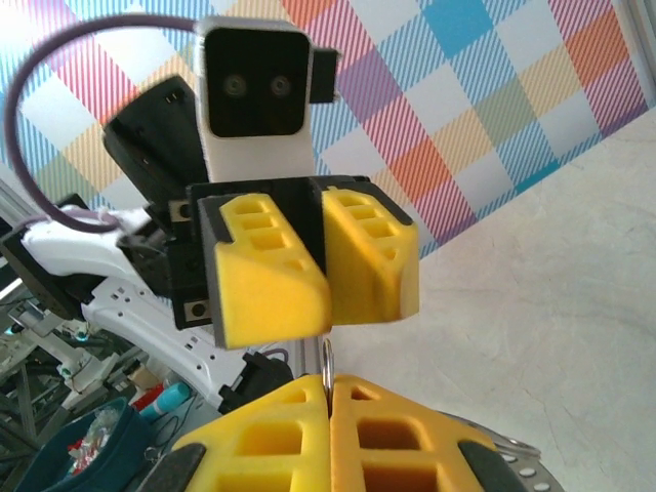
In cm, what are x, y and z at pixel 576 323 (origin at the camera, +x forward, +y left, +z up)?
(42.9, -27.2, -8.2)

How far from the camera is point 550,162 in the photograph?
736mm

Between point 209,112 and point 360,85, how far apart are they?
1.820 feet

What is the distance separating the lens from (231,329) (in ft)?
0.403

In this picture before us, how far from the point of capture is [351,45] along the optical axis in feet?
2.091

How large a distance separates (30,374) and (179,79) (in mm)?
4248

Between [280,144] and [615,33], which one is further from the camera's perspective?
[615,33]

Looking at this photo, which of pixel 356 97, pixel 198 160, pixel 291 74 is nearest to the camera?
pixel 291 74

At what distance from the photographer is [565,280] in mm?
484

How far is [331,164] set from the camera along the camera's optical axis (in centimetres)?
70.5

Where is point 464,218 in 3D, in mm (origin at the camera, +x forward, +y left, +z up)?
(763, -269, 54)

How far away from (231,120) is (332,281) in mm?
78

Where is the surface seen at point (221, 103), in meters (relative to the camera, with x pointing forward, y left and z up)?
(0.160, 0.040, 0.058)

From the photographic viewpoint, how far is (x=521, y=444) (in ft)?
1.196

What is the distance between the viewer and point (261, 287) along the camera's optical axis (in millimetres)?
115

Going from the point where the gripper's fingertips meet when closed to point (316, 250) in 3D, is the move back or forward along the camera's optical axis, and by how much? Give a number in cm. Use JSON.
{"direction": "forward", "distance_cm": 8.7}

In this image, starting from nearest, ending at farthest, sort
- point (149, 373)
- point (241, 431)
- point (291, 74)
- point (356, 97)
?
point (241, 431) → point (291, 74) → point (356, 97) → point (149, 373)

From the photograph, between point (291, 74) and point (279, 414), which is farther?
point (291, 74)

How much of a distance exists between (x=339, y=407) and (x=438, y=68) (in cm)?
69.6

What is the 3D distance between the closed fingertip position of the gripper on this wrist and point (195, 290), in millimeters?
104

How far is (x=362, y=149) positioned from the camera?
0.700 meters

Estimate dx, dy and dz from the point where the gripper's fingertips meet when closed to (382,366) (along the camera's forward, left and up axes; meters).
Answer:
(0.471, -0.082, -0.132)

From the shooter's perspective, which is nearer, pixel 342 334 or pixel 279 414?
pixel 279 414

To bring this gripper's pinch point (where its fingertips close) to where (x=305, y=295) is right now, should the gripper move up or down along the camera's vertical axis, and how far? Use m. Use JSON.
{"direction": "up", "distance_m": 0.022}

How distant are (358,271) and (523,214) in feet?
1.947

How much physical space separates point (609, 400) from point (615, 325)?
8.6 centimetres

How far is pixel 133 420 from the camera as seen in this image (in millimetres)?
755
